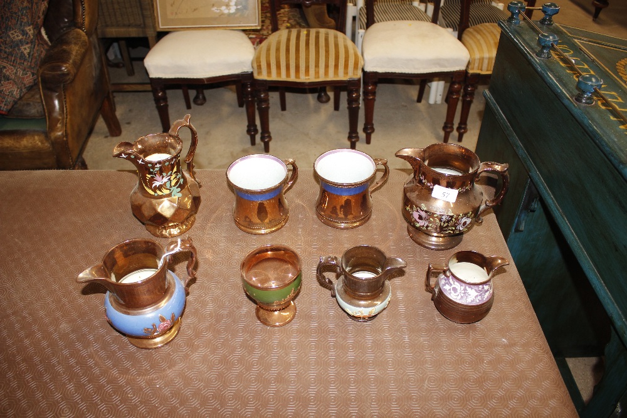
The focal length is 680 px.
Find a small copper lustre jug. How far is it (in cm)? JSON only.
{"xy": [445, 193], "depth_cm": 104.8}
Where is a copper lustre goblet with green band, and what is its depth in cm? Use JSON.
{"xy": [272, 282], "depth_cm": 99.8}
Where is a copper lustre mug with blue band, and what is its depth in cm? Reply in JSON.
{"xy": [261, 192], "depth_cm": 106.6}
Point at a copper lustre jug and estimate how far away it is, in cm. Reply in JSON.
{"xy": [163, 181], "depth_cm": 106.9}
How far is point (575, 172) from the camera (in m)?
1.111
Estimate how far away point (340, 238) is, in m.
1.132
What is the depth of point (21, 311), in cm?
102.5
